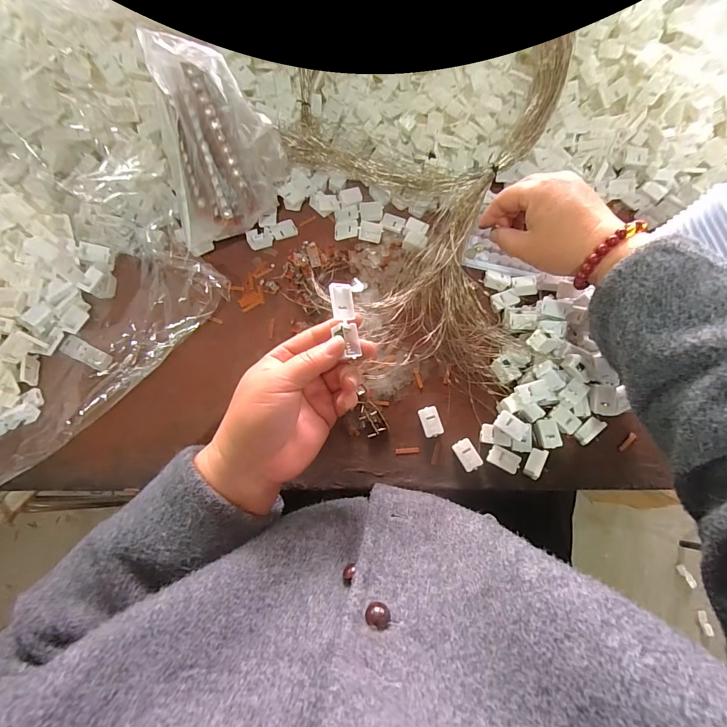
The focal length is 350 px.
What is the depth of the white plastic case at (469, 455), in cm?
32.9
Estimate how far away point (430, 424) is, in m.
0.333
